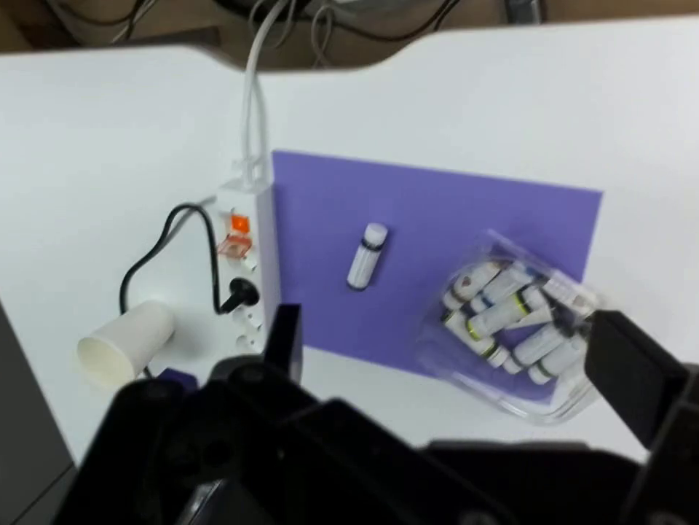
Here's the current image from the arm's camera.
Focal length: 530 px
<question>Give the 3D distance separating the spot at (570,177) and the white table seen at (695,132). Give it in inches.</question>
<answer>3.9 inches</answer>
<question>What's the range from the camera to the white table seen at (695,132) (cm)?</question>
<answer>43.0 centimetres</answer>
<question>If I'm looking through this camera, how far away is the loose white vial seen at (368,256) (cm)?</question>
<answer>55.9 centimetres</answer>
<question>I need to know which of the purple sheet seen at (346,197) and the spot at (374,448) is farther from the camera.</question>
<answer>the purple sheet seen at (346,197)</answer>
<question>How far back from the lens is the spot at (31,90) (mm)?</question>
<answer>648 millimetres</answer>
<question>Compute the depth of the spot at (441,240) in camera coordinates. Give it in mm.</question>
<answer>548 millimetres</answer>
